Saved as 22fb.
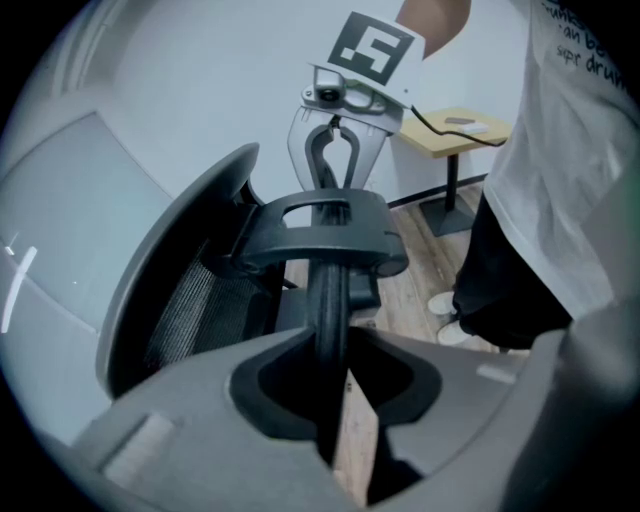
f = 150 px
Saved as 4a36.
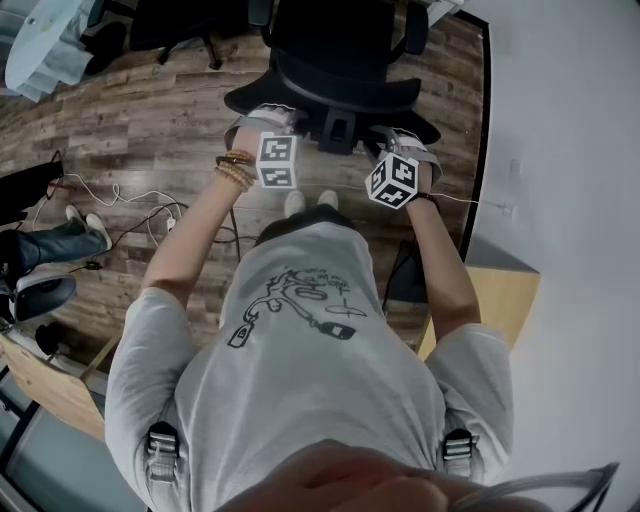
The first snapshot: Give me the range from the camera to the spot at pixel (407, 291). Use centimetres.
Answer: 97.7
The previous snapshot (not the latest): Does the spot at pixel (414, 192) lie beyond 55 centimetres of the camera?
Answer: Yes
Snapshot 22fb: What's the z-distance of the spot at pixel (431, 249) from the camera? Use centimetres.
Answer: 103.2
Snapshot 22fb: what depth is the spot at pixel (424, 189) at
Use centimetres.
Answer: 124.0
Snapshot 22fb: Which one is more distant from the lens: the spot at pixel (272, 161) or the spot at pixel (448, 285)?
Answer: spot at pixel (272, 161)
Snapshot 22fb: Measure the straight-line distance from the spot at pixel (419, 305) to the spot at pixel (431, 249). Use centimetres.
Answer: 45.9
